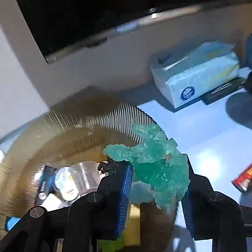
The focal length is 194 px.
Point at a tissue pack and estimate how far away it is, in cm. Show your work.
Pixel: (193, 73)
Endpoints: (188, 51), (205, 93)
Apparent size = √((205 - 188)² + (93 - 51)²) = 45 px
Actual size ≈ 7.3 cm
Distance from the camera = focal length · actual size / apparent size = 194 · 7.3 / 45 = 31.5 cm
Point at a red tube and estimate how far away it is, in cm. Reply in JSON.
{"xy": [250, 173], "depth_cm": 20.9}
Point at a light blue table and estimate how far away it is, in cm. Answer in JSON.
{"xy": [213, 138], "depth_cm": 26.9}
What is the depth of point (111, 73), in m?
0.351
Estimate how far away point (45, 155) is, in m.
0.277
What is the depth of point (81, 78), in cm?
33.8
